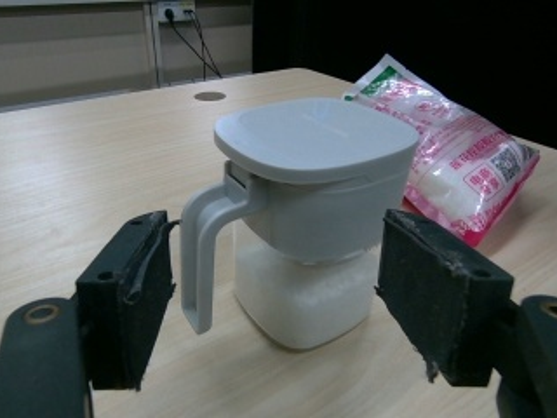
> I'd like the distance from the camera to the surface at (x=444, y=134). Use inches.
12.6 in
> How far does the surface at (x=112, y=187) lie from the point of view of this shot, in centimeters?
33.7 cm
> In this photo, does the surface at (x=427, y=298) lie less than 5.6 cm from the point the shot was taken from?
Nope
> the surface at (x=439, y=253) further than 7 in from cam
Nope
